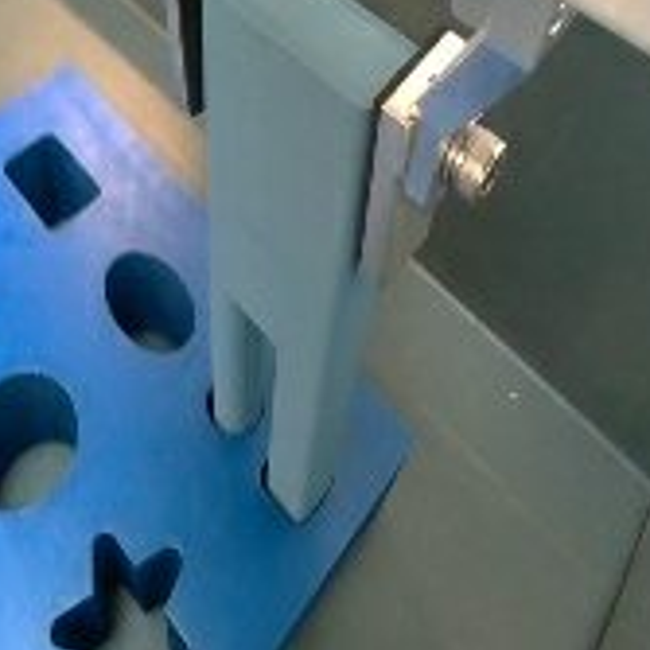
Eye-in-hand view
(1) Okay, the slab near (282, 254) versus pixel (40, 469): which one's closer to the camera?
Solution: The slab near (282, 254)
(2) Measure the straight-line distance from pixel (476, 83) to the slab near (282, 254).
Solution: Around 6.1cm
(3) How far does the camera sit from pixel (476, 83)?
Solution: Around 10.1cm
(4) Would you say pixel (558, 433) lies more than 25cm from where the camera is? True or false?
Solution: True
